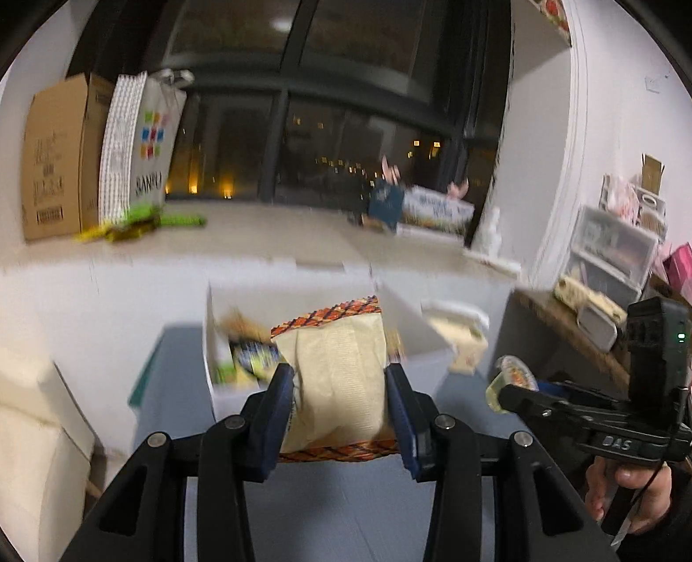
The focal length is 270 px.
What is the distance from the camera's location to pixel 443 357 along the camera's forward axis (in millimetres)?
298

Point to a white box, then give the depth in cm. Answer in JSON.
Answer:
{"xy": [222, 391], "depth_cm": 19.0}

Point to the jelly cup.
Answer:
(512, 376)

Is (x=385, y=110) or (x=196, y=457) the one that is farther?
(x=385, y=110)

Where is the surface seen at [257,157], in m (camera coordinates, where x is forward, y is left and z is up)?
(0.840, 0.304, 0.433)

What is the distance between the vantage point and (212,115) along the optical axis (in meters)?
0.723

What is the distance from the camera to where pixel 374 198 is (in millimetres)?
964

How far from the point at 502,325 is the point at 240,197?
97.4cm

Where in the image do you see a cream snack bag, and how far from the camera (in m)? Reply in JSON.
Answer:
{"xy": [340, 369], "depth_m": 0.116}

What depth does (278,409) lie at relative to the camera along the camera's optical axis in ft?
0.286

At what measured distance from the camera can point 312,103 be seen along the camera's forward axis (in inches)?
31.78

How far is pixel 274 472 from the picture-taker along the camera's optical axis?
231 mm

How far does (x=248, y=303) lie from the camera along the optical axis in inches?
15.09

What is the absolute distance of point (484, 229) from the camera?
2.718ft

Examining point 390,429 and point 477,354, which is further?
point 477,354

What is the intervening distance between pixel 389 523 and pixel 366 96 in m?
1.106

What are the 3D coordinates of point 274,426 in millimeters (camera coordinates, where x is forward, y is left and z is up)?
(80, 24, -49)

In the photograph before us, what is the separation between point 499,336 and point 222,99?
120.7 cm

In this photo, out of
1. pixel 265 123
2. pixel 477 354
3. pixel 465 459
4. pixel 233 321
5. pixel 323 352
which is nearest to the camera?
pixel 465 459

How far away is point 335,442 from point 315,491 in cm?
19.4
